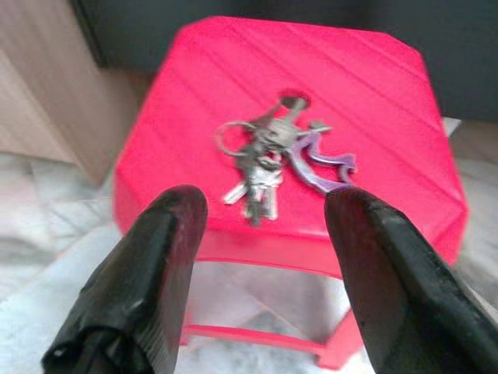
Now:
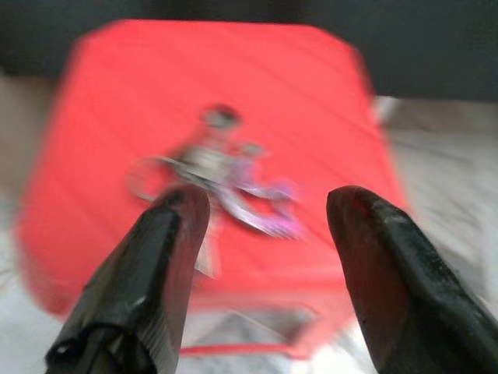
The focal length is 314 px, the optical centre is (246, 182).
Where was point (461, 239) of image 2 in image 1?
out of view
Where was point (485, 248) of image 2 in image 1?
out of view
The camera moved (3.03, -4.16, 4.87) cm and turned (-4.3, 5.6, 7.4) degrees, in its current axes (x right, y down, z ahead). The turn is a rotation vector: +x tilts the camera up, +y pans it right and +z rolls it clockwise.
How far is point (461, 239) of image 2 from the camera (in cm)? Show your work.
Match in image 1: out of view, so can't triangulate
Depth by eye ≈ 68.5 cm
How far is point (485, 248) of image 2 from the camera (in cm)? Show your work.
Match in image 1: out of view, so can't triangulate
Depth by eye ≈ 66.9 cm
